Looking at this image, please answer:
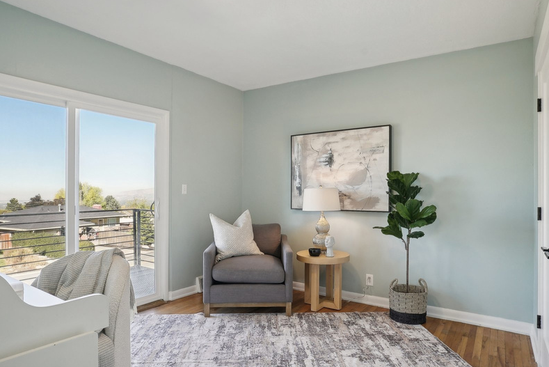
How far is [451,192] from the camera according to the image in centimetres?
341

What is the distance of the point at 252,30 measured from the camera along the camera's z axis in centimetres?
303

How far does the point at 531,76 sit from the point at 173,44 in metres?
3.11

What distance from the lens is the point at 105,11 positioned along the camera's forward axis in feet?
8.90

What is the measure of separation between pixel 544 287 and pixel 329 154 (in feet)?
7.51

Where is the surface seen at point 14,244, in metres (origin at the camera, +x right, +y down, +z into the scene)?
(-1.98, 0.47, 2.73)

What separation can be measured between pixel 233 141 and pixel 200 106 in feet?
2.24

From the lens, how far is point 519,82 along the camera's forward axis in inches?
123

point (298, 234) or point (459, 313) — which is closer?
point (459, 313)

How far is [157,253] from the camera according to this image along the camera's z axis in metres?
3.82

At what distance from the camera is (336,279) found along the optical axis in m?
3.64

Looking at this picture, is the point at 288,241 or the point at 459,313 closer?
the point at 459,313

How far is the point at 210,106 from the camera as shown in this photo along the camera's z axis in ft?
14.4

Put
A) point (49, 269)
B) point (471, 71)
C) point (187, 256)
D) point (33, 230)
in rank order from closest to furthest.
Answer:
point (49, 269), point (33, 230), point (471, 71), point (187, 256)

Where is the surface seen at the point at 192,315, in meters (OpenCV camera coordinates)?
(-0.78, 1.25, 3.40)

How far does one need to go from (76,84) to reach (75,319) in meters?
2.31

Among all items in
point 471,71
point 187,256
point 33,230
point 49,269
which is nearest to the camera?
point 49,269

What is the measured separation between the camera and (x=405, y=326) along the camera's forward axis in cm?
316

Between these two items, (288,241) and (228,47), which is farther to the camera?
(288,241)

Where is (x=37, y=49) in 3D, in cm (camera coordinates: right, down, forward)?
(-182, -103, 280)

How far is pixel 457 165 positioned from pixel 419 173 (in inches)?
13.4

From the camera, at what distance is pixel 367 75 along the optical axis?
12.8 feet

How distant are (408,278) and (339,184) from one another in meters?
1.19
